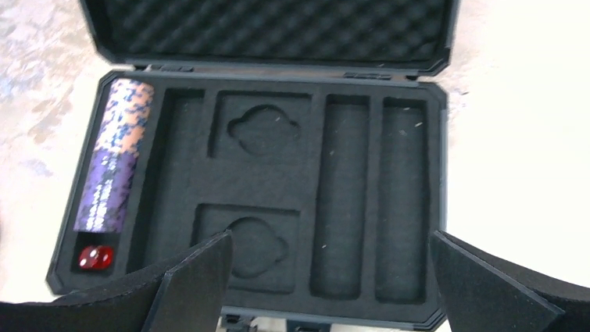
end effector to the red die at (95, 259) axial: 7.4cm
lateral move to align with the red die at (95, 259): left: 20.7cm
